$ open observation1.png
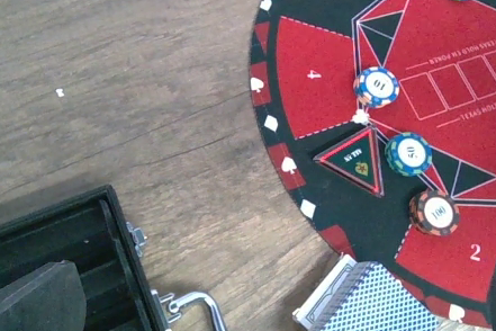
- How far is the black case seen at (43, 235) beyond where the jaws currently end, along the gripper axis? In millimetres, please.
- Along the gripper's pointing direction, the black case seen at (43, 235) lies ahead of the fingertips by 187 mm.
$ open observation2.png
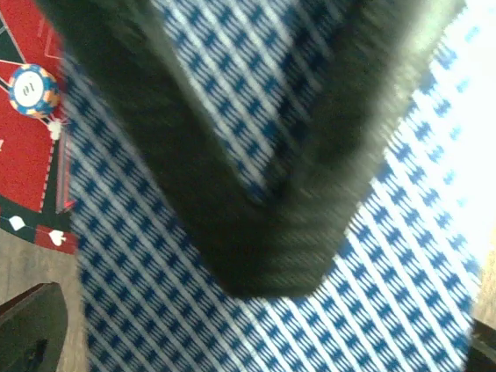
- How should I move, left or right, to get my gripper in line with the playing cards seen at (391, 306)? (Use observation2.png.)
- The playing cards seen at (391, 306) lies to the gripper's right.
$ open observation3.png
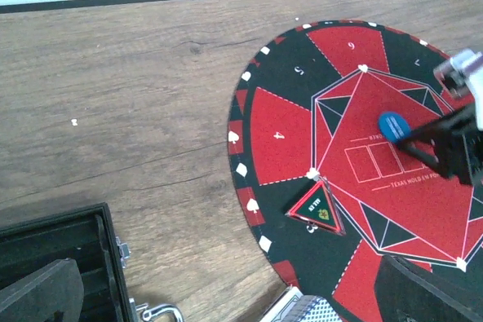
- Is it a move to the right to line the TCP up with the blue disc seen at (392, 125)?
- yes
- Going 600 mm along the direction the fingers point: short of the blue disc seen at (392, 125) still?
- no
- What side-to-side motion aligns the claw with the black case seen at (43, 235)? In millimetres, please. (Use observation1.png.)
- The off-center distance of the black case seen at (43, 235) from the gripper centerline is 178 mm left.
